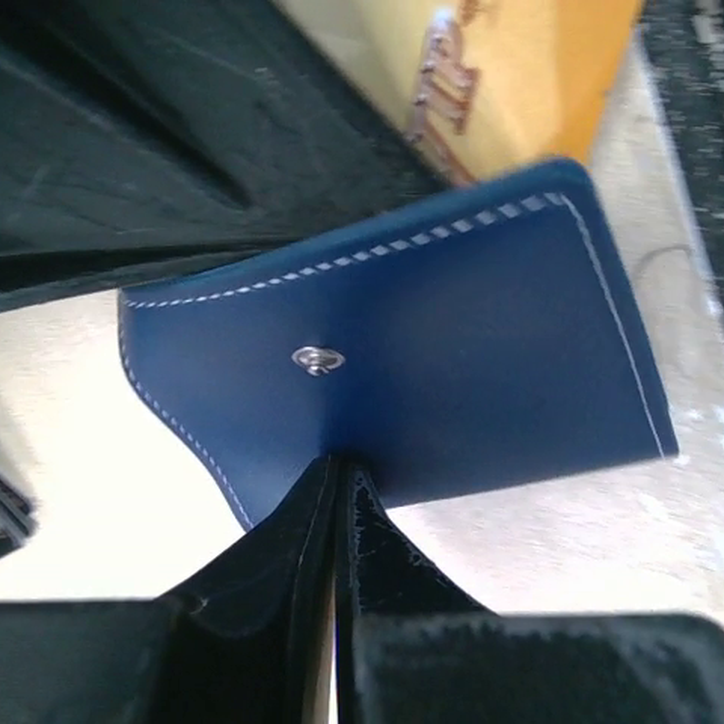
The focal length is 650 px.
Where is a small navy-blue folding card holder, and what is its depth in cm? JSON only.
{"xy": [454, 309], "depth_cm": 11.0}
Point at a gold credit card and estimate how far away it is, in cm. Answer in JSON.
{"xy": [484, 74], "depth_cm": 10.7}
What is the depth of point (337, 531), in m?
0.102
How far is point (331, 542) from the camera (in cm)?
9.9
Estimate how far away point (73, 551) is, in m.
0.201
